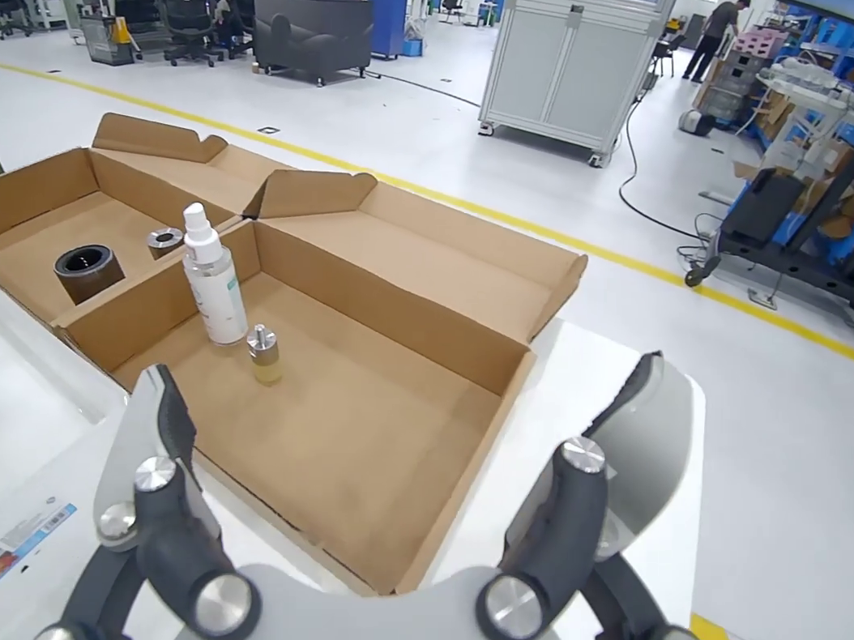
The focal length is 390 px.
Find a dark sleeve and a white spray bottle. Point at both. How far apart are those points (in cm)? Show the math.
Dark sleeve: at (89, 272), depth ≈ 34.6 cm
White spray bottle: at (209, 284), depth ≈ 33.5 cm
Difference across the image ≈ 11.8 cm
Depth difference = 34.6 - 33.5 = 1.1 cm
Distance = √(difference across the image² + depth difference²) = √(11.8² + 1.1²) = 11.9 cm
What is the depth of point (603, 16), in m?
2.215
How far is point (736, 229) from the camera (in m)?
1.647
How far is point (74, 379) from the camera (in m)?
0.273
